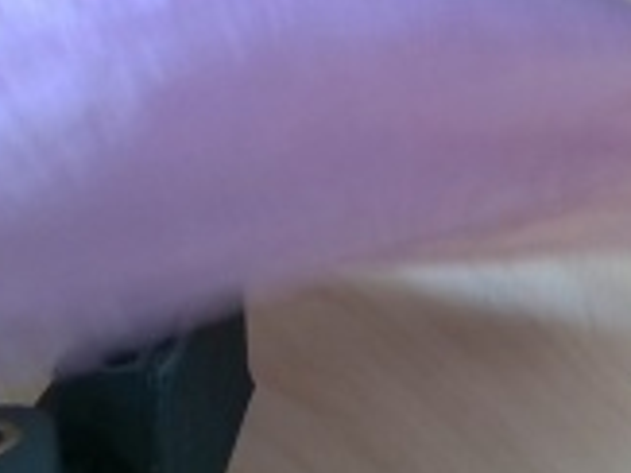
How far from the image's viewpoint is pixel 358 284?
0.30m

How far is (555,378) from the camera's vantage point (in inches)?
10.38

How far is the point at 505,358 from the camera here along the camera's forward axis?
27.1 centimetres

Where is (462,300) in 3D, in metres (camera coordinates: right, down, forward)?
(0.051, 0.022, 0.288)

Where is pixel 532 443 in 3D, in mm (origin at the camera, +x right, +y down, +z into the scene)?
(65, 62, 250)

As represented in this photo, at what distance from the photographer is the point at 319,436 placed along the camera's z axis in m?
0.26

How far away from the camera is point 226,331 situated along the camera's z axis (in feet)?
0.29

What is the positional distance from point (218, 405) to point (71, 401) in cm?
1.8

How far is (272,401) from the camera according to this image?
27.1 centimetres

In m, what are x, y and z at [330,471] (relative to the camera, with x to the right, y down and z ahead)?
(0.005, 0.069, 0.253)

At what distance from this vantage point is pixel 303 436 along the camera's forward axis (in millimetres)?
262

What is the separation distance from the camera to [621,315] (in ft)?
0.91

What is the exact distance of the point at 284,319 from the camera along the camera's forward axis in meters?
0.29
